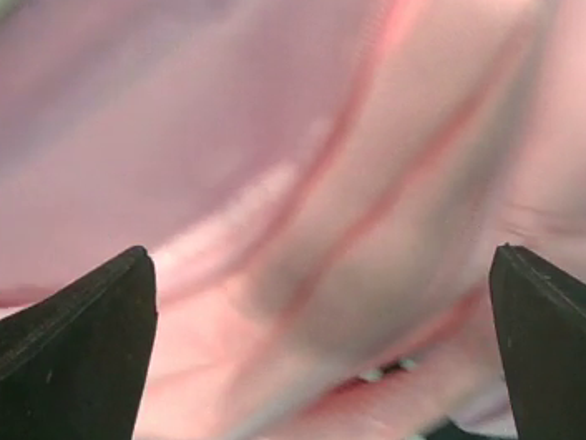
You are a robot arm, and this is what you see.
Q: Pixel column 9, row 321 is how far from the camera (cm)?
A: 10.5
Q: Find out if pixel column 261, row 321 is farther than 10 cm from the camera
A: yes
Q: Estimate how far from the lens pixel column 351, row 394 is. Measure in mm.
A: 213
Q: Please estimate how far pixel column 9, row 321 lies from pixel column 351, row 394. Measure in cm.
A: 12.7
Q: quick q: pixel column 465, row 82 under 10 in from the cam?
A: yes
